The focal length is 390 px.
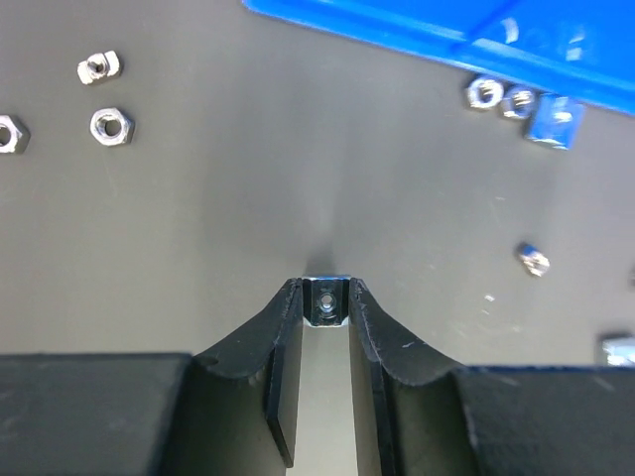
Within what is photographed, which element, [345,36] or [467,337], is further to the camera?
[467,337]

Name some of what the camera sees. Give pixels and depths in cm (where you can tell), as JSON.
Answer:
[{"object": "nut", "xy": [324, 304], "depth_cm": 14.9}, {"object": "blue tray", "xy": [595, 50]}]

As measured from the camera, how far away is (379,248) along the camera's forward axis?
6.59 inches

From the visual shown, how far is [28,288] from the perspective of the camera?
0.495 ft

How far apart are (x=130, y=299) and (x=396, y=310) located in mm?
112

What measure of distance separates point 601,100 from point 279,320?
166 mm

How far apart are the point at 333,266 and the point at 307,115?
0.207 feet

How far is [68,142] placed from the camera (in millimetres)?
146

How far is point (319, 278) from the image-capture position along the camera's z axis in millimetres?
149

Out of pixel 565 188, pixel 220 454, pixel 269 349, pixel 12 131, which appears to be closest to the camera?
pixel 220 454

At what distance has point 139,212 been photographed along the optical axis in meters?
0.153

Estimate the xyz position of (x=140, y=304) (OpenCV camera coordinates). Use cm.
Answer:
(-7.4, 2.7, 15.7)

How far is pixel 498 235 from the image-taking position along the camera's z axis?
0.569ft

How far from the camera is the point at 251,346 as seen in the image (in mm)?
83

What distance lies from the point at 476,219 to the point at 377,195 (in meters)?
0.047

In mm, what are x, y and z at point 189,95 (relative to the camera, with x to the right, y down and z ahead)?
(-52, -56, 150)

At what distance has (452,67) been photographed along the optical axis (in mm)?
161

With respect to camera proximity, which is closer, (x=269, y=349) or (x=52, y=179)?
(x=269, y=349)
